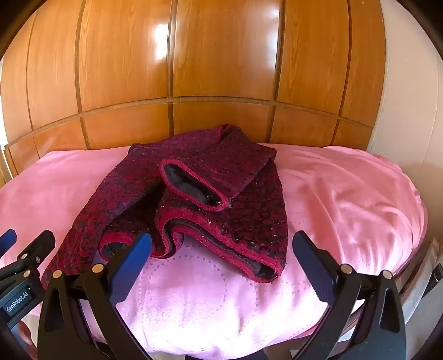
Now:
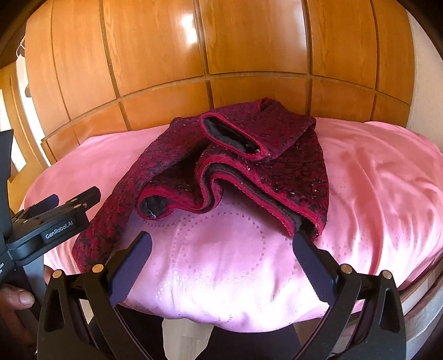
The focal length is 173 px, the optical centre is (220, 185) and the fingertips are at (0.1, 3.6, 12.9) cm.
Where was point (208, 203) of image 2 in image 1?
[169, 250]
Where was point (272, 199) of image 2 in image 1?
[232, 250]
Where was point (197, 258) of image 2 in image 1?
[163, 301]
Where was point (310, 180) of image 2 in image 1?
[269, 222]
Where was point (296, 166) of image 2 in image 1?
[255, 206]
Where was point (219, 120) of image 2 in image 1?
[181, 168]
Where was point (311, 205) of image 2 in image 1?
[270, 252]
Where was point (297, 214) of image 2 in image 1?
[257, 262]
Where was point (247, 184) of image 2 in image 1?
[208, 236]
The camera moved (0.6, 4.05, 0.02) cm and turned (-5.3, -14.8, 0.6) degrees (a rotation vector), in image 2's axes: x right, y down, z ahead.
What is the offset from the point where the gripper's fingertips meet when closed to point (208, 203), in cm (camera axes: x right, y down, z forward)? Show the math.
Match in image 1: (169, 250)
Lens distortion: too large to triangulate
Depth by eye: about 21.4 cm
Right of the camera = (x - centre x) * depth / focal length = (208 - 220) * 21.4 / 173 = -1.5 cm
Down from the camera = (y - centre y) * depth / focal length = (203 - 185) * 21.4 / 173 = 2.2 cm
From the fingertips = (right, down, depth) - fingertips = (-1.5, 2.2, 21.4) - (0.1, 3.6, 12.9) = (-1.6, -1.4, 8.5) cm
Between the fingers? no
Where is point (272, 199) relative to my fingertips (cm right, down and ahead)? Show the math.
Match in image 1: (232, 250)
Lens distortion: too large to triangulate
Depth by eye: about 18.3 cm
Right of the camera = (x - centre x) * depth / focal length = (272 - 220) * 18.3 / 173 = 5.5 cm
Down from the camera = (y - centre y) * depth / focal length = (199 - 185) * 18.3 / 173 = 1.5 cm
From the fingertips = (right, down, depth) - fingertips = (5.5, 1.5, 18.3) - (0.1, 3.6, 12.9) = (5.4, -2.1, 5.4) cm
Between the fingers? no
